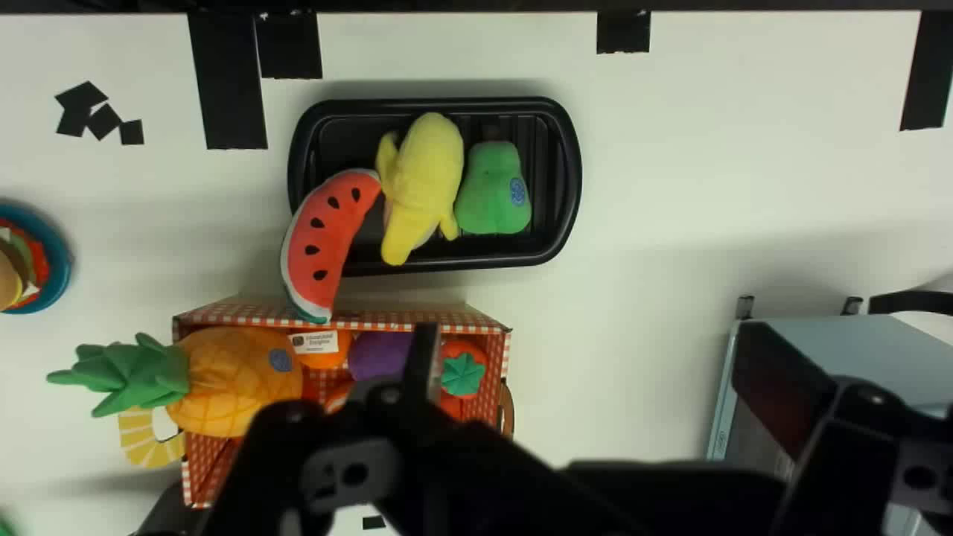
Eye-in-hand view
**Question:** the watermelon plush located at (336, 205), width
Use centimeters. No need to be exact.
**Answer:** 5

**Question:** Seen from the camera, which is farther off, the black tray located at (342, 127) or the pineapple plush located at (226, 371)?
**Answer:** black tray

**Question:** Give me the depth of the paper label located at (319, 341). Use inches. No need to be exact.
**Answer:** 19

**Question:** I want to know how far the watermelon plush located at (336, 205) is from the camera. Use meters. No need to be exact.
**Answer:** 0.43

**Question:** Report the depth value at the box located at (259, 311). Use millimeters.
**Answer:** 436

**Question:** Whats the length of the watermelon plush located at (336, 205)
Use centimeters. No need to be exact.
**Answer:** 12

